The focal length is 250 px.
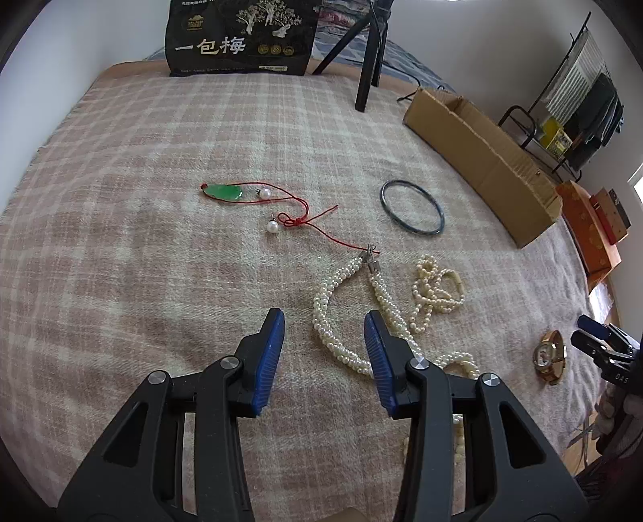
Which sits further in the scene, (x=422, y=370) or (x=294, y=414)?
(x=294, y=414)

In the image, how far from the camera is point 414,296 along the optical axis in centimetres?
17.3

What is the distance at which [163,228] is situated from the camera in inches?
5.81

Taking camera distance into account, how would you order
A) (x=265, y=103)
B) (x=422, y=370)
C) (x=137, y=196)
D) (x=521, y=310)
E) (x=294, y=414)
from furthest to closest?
(x=265, y=103) → (x=521, y=310) → (x=137, y=196) → (x=294, y=414) → (x=422, y=370)

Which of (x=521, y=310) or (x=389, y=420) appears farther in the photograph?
(x=521, y=310)

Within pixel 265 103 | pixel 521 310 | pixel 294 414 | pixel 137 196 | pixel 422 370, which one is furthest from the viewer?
pixel 265 103

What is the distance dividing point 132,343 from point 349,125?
0.301 metres

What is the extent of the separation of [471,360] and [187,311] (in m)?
0.205

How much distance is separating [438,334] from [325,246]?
10.6cm

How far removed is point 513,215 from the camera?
235 millimetres

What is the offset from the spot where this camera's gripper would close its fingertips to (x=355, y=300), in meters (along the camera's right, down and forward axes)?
(0.022, -0.004, 0.030)

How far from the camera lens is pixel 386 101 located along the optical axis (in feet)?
1.138

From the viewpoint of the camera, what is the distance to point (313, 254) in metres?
0.170

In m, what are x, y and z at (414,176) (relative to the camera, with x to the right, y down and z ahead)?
(0.101, -0.085, 0.250)

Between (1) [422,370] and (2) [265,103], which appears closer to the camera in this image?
(1) [422,370]

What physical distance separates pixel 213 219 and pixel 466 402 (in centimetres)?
17.7

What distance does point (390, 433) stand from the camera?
0.121m

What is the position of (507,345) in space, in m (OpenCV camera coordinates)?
(0.172, 0.086, 0.171)

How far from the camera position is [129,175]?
0.159 meters

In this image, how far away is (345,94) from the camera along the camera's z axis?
0.322 m

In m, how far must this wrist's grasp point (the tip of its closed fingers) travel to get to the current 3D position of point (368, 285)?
0.051

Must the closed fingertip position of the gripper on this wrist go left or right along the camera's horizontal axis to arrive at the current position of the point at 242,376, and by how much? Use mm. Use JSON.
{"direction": "left", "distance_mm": 26}

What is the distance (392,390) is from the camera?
0.067 metres

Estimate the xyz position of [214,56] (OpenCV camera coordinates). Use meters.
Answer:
(-0.164, -0.299, 0.258)

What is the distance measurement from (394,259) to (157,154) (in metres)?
0.228

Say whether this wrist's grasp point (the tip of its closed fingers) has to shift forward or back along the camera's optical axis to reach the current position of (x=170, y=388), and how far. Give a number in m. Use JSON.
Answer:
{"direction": "back", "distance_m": 0.069}
